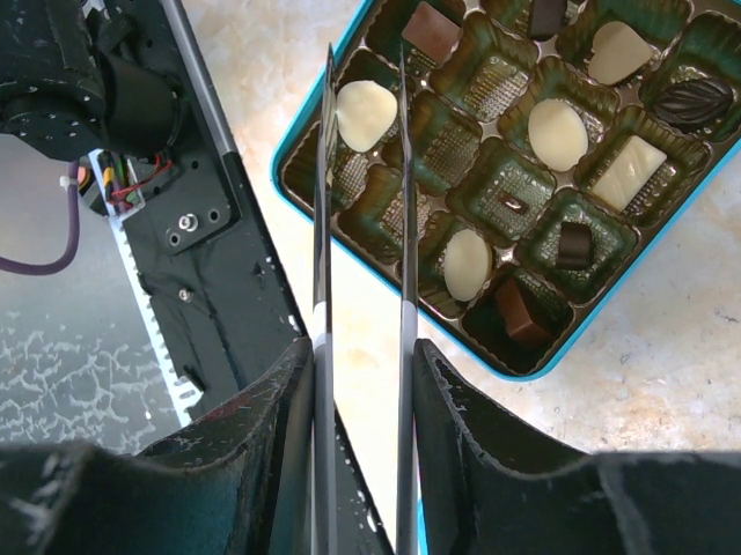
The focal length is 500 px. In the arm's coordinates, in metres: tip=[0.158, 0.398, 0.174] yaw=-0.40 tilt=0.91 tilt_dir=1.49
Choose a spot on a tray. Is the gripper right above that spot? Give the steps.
Tray: at (725, 39)
Where the gripper would land: (449, 319)
Offset right in the image ≈ 0.116 m
Offset up in the image ≈ 0.121 m
Image right, in the arm's axes = (cos(yaw), sin(yaw)) = (cos(-0.40), sin(-0.40)) = (0.921, -0.389)
Image up, in the arm's axes = (-sin(yaw), cos(yaw)) = (0.389, 0.921)
Move = offset right * image right + offset up * image up = 0.116 * (0.921, -0.389) + 0.121 * (0.389, 0.921) = (0.154, 0.066) m
Goal = tip + move = (0.158, 0.398) + (0.154, 0.066) = (0.312, 0.464) m
Length of the move = sqrt(0.154^2 + 0.066^2) = 0.168 m
Lined up (within 0.02 m)? 0.168 >= 0.02, so no
